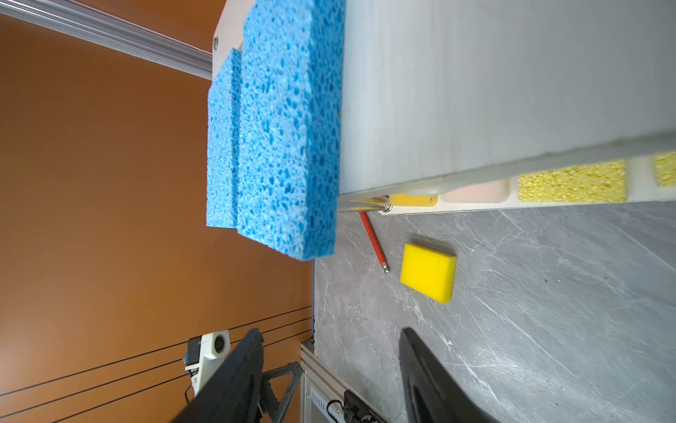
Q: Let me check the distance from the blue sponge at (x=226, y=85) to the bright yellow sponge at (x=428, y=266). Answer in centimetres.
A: 37.9 cm
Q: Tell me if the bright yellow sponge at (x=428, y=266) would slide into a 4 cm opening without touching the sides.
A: nope
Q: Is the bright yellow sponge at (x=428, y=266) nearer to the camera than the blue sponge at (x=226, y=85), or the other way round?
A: the blue sponge
